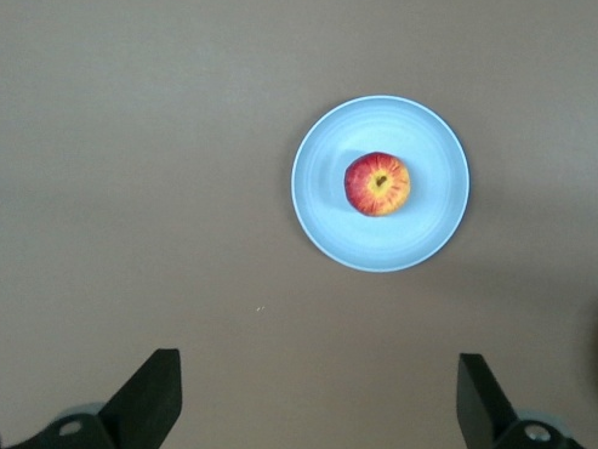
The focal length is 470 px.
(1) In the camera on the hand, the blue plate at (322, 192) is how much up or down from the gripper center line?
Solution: Up: 4.1cm
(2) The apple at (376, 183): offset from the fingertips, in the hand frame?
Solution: Right: 3.7cm, then up: 5.4cm, then forward: 32.3cm
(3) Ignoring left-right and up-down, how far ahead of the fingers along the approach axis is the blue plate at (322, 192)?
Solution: 38.9cm
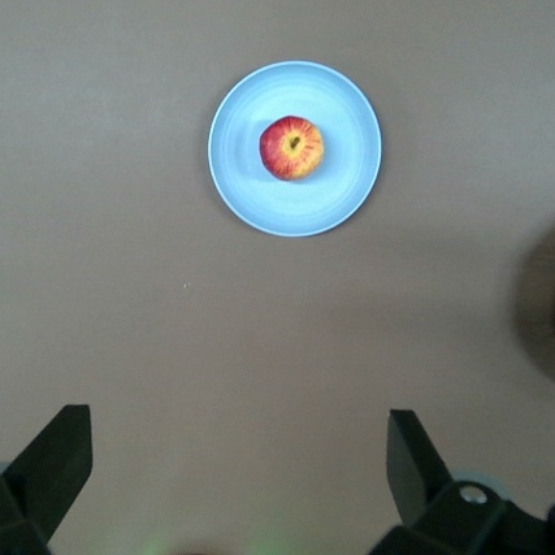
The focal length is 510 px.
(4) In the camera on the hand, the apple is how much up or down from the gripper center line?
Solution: Up: 13.5cm
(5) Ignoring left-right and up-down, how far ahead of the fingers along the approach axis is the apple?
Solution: 38.1cm
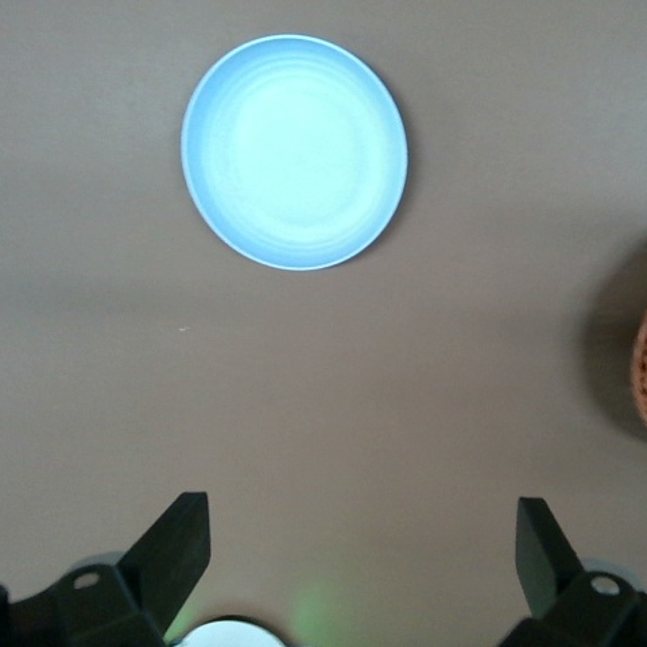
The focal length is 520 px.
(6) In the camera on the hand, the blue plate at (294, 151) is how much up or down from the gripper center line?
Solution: Up: 19.6cm
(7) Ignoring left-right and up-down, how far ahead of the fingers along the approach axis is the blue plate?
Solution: 32.9cm
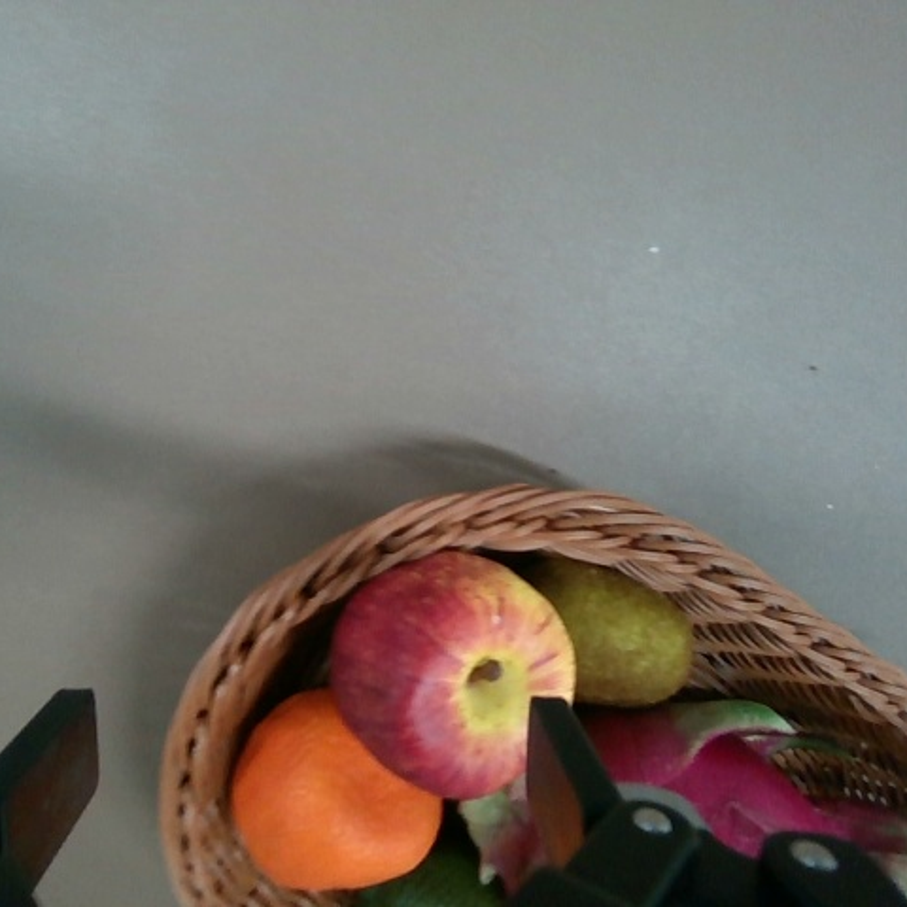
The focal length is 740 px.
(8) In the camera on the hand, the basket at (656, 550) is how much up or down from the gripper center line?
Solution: Up: 2.6cm
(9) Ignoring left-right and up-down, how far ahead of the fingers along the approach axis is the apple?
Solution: 3.8cm
